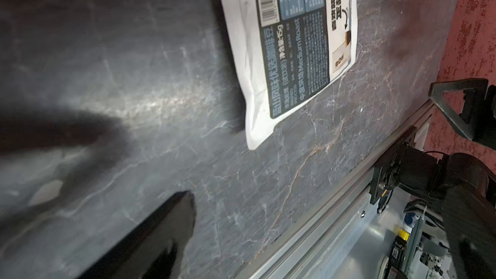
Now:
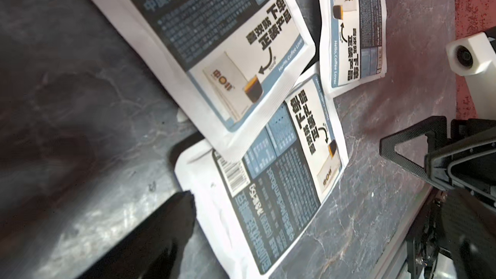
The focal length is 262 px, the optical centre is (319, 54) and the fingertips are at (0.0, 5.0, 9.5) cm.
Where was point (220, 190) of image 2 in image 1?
[252, 13]
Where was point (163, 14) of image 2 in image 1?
out of view
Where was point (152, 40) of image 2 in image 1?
out of view
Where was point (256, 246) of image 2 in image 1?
[272, 87]
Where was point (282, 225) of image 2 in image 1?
[296, 80]
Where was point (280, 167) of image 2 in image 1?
[306, 24]
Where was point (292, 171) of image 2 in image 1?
[315, 34]
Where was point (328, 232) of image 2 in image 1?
[322, 121]
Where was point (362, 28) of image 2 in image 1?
out of view
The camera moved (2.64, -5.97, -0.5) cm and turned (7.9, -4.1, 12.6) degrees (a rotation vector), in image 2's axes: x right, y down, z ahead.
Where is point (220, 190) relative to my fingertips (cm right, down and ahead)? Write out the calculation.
Match in image 1: (252, 13)
Lens distortion: small, but non-square pixels can throw off triangulation
Depth ~ 13.4 cm
Right of the camera ~ -5.1 cm
Down from the camera ~ 6.6 cm
Offset = (right, down, depth) - fingertips = (-5.1, 6.6, 13.4) - (0.0, 5.0, 9.5) = (-5.1, 1.6, 3.9) cm
Is that point where the fingertips would close? no
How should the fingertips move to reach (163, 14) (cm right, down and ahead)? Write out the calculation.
Match in image 1: out of view, so can't triangulate
Depth ~ 11.1 cm
Right of the camera = (x - centre x) * depth / focal length = (163 - 319) * 11.1 / 262 = -6.6 cm
Down from the camera = (y - centre y) * depth / focal length = (14 - 54) * 11.1 / 262 = -1.7 cm
Offset = (right, down, depth) - fingertips = (-6.6, -1.7, 11.1) - (0.0, 5.0, 9.5) = (-6.6, -6.7, 1.6) cm
Is that point where the fingertips would close? no
